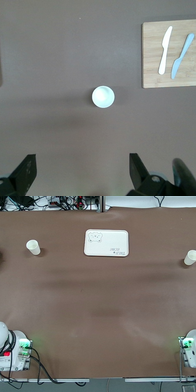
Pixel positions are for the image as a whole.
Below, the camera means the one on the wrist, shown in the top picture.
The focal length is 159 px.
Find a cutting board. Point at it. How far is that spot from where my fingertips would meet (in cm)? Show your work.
Where the fingertips would meet: at (82, 156), depth ≈ 16.4 cm
Cutting board: at (182, 61), depth ≈ 59.5 cm
Forward = object depth − fingertip depth = 59.5 − 16.4 = 43.1 cm
Right of the fingertips ≈ 34.9 cm
Down from the fingertips ≈ -20.1 cm
Distance = √(forward² + right² + down²) = √(43.1² + 34.9² + (-20.1)²) = 59.0 cm
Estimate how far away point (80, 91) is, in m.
0.626
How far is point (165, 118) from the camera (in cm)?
63.8
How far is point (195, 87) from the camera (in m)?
0.616
